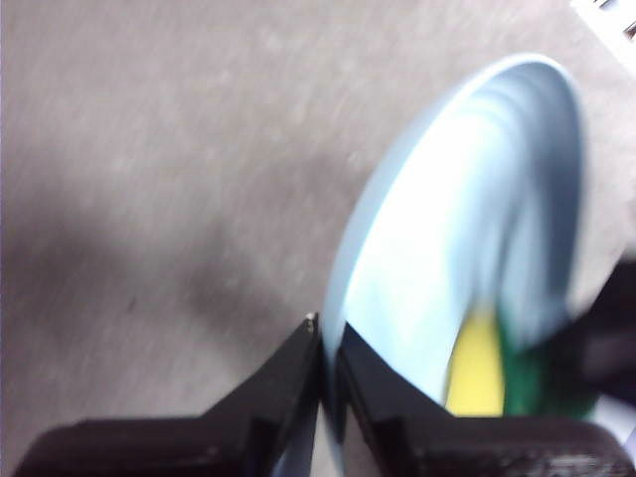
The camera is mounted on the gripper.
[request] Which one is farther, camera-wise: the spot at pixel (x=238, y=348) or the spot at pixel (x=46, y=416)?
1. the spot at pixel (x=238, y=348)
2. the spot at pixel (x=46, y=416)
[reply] 1. the spot at pixel (x=238, y=348)
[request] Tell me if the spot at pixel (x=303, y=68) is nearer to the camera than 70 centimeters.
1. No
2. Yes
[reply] 2. Yes
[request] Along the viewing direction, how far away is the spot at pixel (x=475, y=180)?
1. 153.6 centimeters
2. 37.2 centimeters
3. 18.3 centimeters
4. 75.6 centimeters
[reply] 3. 18.3 centimeters
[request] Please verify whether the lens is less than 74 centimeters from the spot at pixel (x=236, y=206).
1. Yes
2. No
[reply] 1. Yes
